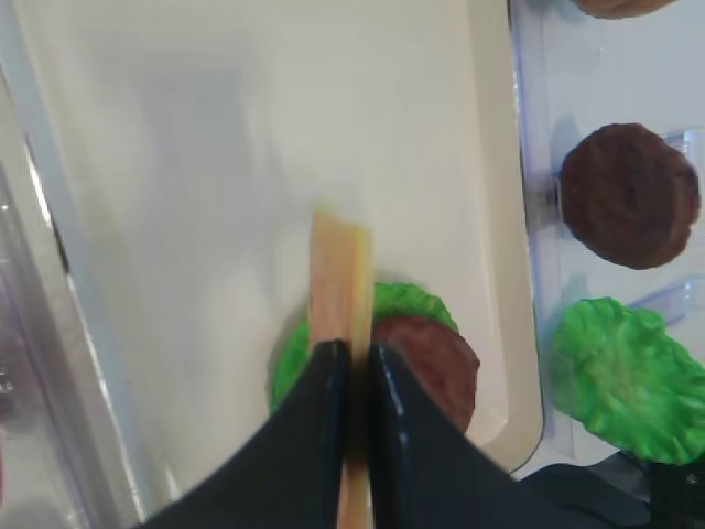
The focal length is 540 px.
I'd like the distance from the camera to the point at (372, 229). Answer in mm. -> 320
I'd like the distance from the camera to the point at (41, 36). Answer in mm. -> 238
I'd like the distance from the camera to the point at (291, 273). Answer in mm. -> 303
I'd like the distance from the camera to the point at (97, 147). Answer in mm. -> 253
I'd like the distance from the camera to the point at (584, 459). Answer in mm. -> 441
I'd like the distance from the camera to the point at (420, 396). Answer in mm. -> 92
